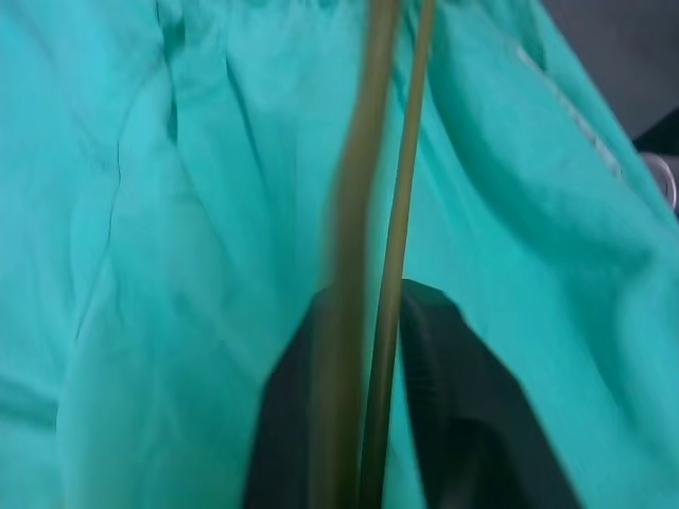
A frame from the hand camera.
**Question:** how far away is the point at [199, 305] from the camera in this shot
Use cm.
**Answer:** 13.6 cm.

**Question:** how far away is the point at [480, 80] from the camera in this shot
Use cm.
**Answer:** 18.1 cm.

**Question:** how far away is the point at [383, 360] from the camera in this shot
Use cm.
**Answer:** 9.0 cm.

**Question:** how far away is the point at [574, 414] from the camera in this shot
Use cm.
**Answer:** 13.0 cm.

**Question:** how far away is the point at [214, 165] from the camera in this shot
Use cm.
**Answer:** 16.3 cm.

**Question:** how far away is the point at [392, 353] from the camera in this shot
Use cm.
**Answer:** 9.1 cm.

